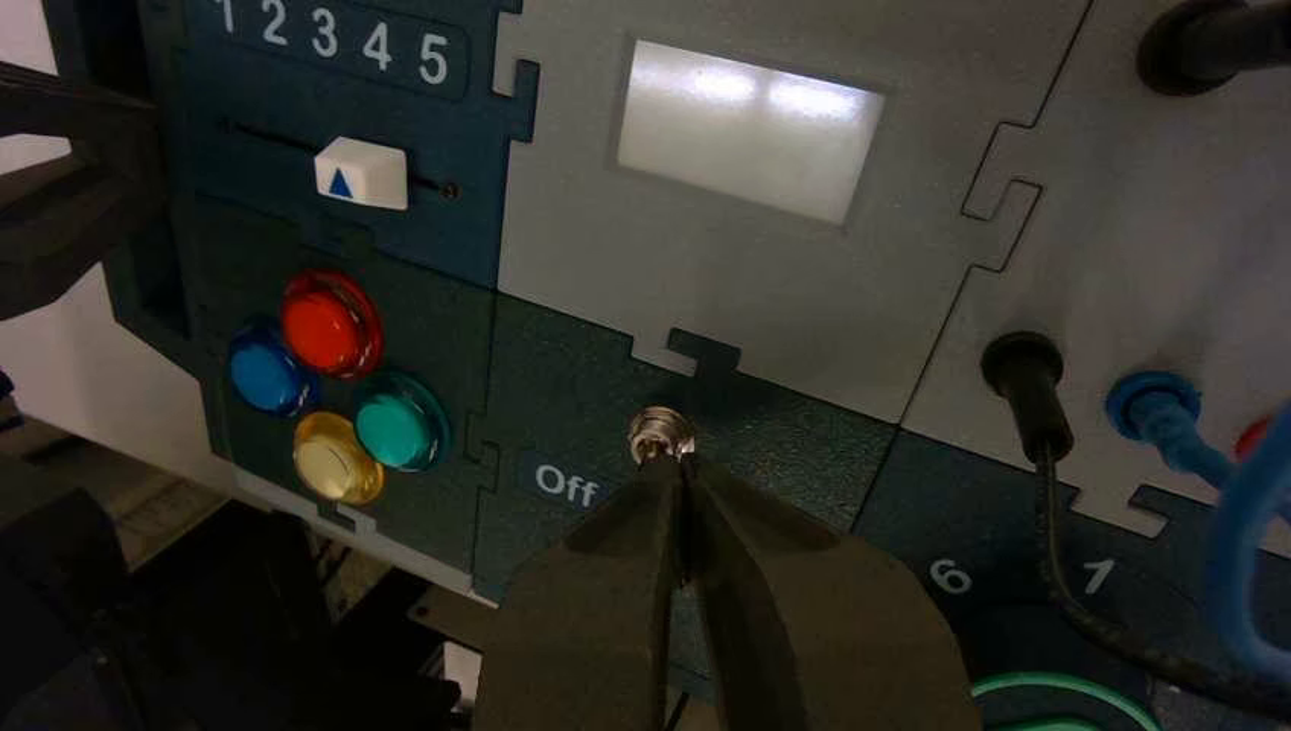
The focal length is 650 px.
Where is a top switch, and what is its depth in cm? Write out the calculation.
Location: (663, 434)
Edge pixels: (627, 439), (689, 426)
Size in the image = √((689 - 627)² + (439 - 426)²) = 63 px
Real size ≈ 1.6 cm
Distance from the camera = focal length · real size / size in the image = 650 · 1.6 / 63 = 16.5 cm
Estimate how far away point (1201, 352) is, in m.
0.12
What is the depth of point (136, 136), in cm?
17.9
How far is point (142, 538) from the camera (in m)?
1.46
